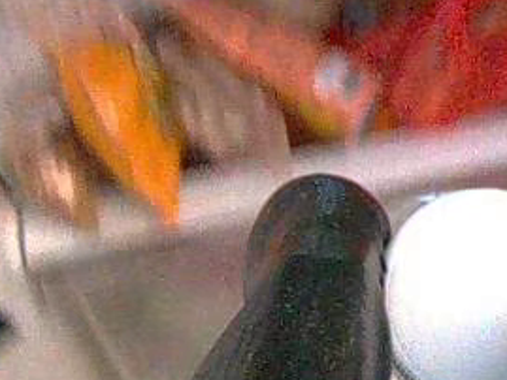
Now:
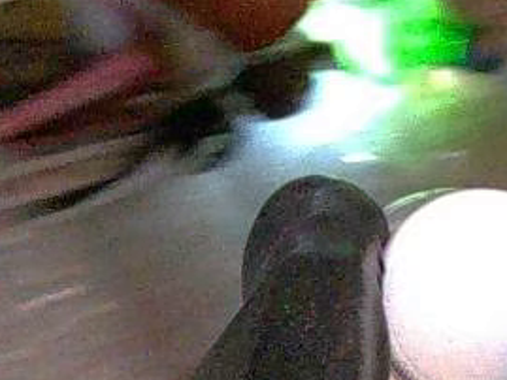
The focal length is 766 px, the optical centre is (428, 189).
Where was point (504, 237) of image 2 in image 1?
moved
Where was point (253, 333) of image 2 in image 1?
on the gripper
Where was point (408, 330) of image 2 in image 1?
moved
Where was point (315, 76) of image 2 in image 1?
out of view
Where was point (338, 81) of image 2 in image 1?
out of view
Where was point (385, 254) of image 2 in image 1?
on the gripper
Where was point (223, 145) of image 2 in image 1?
out of view
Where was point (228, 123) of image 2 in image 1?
out of view
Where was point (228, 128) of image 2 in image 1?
out of view
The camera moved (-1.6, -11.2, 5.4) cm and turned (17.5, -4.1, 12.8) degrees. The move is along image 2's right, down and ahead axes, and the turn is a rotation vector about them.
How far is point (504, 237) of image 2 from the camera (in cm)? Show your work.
Same point in image 1: it moved, so can't triangulate
Depth by eye ≈ 9.0 cm
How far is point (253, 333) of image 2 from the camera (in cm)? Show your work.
Same point in image 1: it moves with the camera, so can't triangulate
Depth by eye ≈ 6.8 cm
